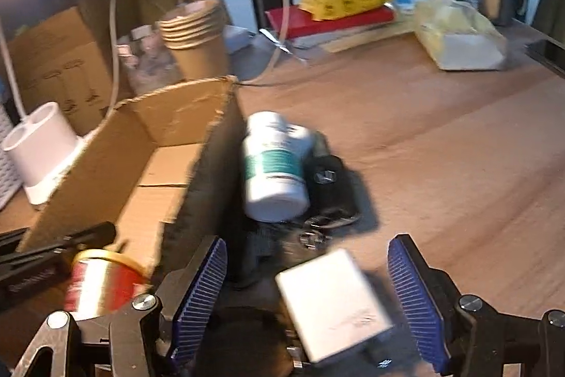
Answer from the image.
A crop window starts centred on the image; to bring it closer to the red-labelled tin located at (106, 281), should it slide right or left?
left

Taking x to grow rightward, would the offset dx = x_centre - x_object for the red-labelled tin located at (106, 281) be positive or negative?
positive

